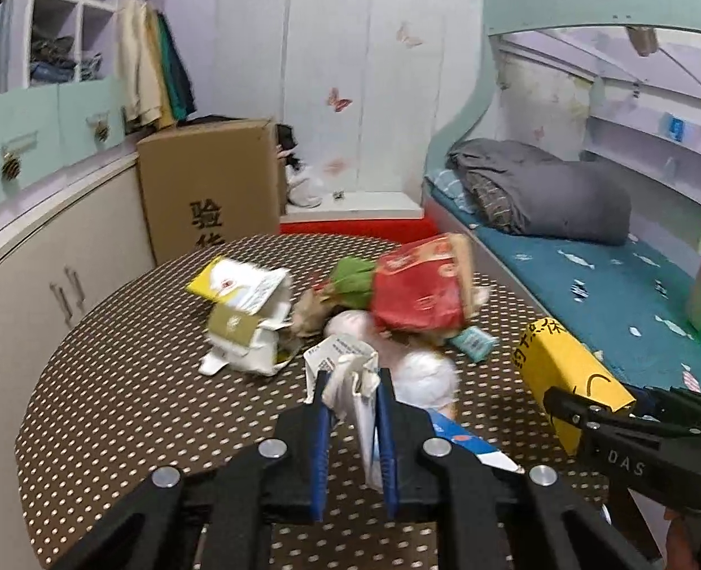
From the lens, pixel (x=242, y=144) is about 95.8 cm away.
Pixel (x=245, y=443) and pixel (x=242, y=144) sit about 94.4 cm from each other.
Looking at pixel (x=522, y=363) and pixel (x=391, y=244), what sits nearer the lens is pixel (x=522, y=363).
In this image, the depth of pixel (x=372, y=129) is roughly 165.5 cm.
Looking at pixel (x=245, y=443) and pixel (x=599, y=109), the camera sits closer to pixel (x=245, y=443).
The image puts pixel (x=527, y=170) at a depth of 134.5 cm.
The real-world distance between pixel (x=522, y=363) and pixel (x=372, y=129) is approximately 166.8 cm.
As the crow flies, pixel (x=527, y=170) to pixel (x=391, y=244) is 118.6 cm.
